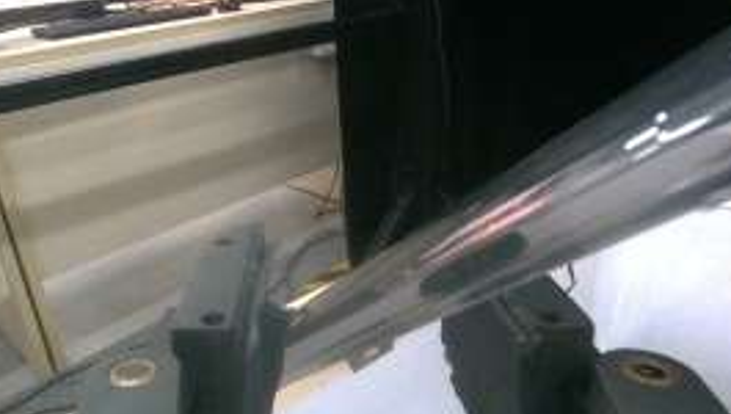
> For this image, determine the depth of pixel (161, 56). A rough figure will do. Say it as you would aloud.
Ninety-six centimetres.
> Assess if pixel (186, 280) is at a larger distance from the camera than pixel (558, 45).
Yes.
> For this image, is the camera closer to pixel (238, 23) or not, when compared with pixel (291, 136)?
Yes.
> How far does the camera sit from pixel (153, 6)? A rough figure will do. Say it as you would aloud.
One hundred fifty-seven centimetres.
> Tell me if pixel (75, 106) is nearer to the camera than 60 centimetres.
No.
> What is the Euclidean distance between pixel (153, 6) and pixel (238, 23)? A rough figure will do. Say it as you would aloud.
Thirty-eight centimetres.
> dist pixel (558, 45) to pixel (291, 136)? A rough figure will do. Say it as you would aloud.
Seventy-four centimetres.
